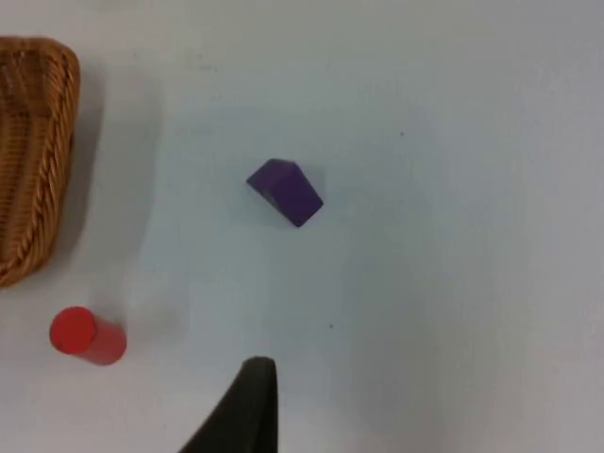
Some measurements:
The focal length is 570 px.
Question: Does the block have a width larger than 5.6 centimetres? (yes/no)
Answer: no

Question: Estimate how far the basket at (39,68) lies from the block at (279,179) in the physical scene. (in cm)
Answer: Around 20.8 centimetres.

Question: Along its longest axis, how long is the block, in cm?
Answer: I'd guess 5.6 centimetres.

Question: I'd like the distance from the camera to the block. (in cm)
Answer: The block sits about 41.2 centimetres away.

